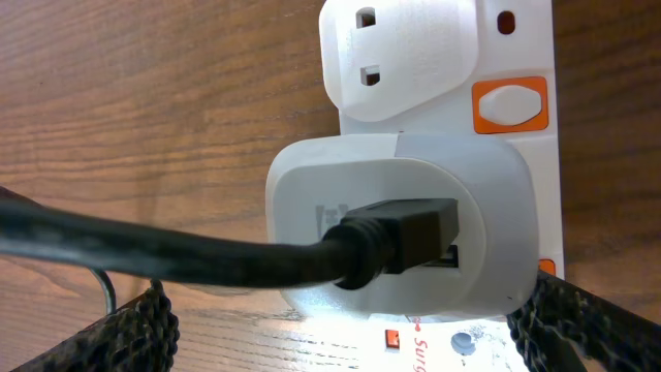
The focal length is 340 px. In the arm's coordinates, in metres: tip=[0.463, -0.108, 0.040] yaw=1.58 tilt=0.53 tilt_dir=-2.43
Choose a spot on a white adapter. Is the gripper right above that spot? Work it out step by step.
White adapter: at (439, 72)
Spot straight below the gripper: (326, 307)
Error right in the picture ≈ 0.029 m
Error up in the picture ≈ 0.068 m
Picture right, in the arm's axes = (cos(yaw), sin(yaw)) = (cos(1.58), sin(1.58)) = (-0.009, 1.000)
Picture up, in the arm's axes = (-sin(yaw), cos(yaw)) = (-1.000, -0.009)
Move = error right * picture right + error up * picture up = 0.029 * (-0.009, 1.000) + 0.068 * (-1.000, -0.009) = (-0.068, 0.028) m
Goal = tip + move = (0.463, -0.108) + (-0.068, 0.028) = (0.395, -0.080) m
Distance to move = sqrt((-0.068)^2 + 0.028^2) = 0.074 m
Lined up (within 0.02 m)? 0.074 >= 0.02, so no
